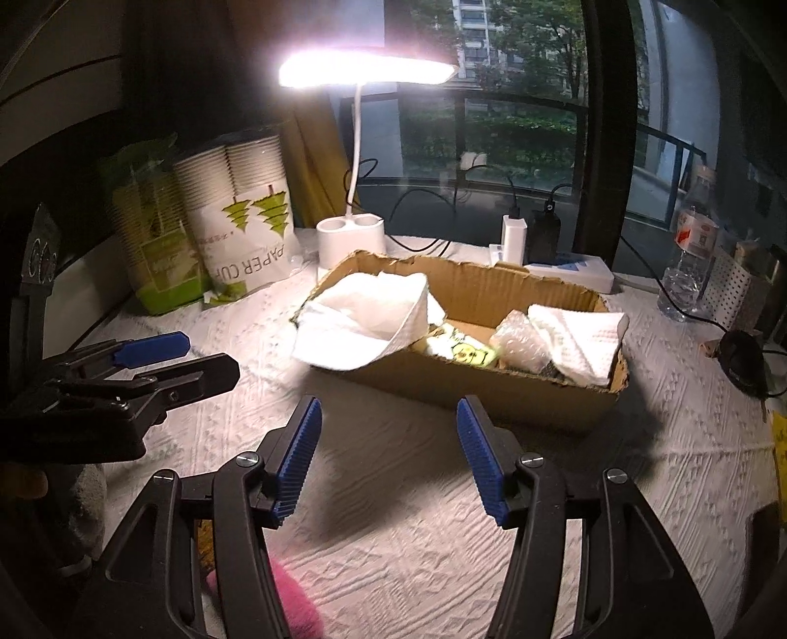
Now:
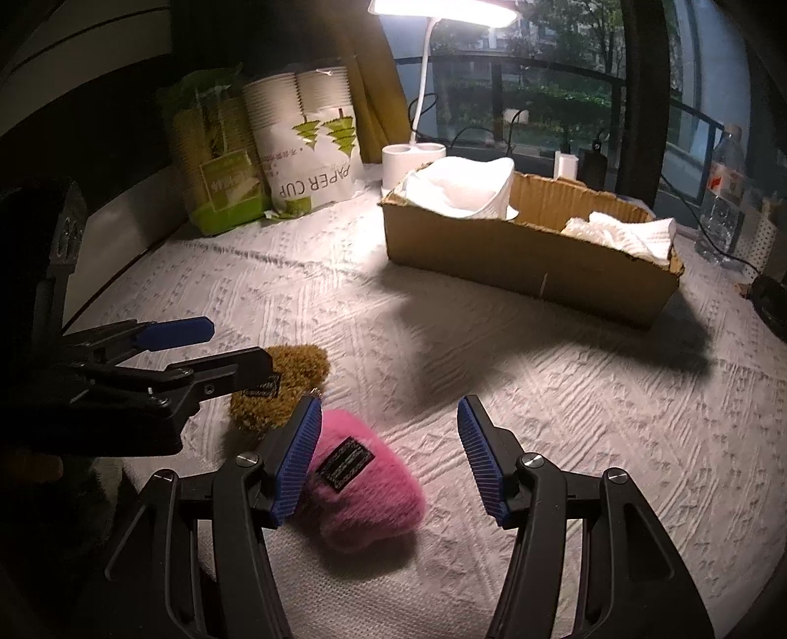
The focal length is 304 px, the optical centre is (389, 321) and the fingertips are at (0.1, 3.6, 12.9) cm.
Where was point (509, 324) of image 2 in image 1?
[422, 447]
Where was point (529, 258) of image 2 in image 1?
[446, 383]
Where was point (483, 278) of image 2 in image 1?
[402, 391]
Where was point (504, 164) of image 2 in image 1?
[418, 281]
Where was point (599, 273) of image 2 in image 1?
[524, 397]
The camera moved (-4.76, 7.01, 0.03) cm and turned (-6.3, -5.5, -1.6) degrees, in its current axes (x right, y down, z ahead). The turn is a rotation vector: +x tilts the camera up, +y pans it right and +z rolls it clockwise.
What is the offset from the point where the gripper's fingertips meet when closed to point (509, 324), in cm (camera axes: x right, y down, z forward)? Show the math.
Match in image 1: (422, 447)
Lens distortion: too large to triangulate
Estimated depth ≈ 21.9 cm
Right of the camera ≈ 9.2 cm
Down from the camera ≈ 0.2 cm
From the fingertips = (right, down, depth) − fingertips = (9.2, 0.2, 21.9) − (0.1, 3.6, 12.9) = (9.1, -3.4, 9.0) cm
Is that point where the fingertips would close? no
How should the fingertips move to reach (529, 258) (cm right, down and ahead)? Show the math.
Match in image 1: (446, 383)
Lens distortion: too large to triangulate
Estimated depth ≈ 21.1 cm
Right of the camera ≈ 10.7 cm
Down from the camera ≈ -4.8 cm
From the fingertips = (right, down, depth) − fingertips = (10.7, -4.8, 21.1) − (0.1, 3.6, 12.9) = (10.6, -8.4, 8.2) cm
Is that point where the fingertips would close? no
